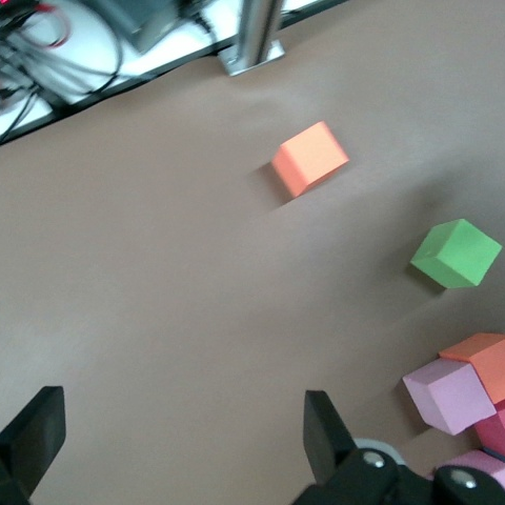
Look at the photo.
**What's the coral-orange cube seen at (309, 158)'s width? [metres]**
0.062 metres

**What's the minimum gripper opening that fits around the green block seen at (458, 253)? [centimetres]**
8.4 centimetres

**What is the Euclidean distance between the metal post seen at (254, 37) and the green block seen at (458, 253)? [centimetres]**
36.5 centimetres

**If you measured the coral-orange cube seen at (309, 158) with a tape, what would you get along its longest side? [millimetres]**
87 millimetres

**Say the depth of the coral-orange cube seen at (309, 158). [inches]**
19.4 inches

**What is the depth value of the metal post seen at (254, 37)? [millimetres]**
508 millimetres

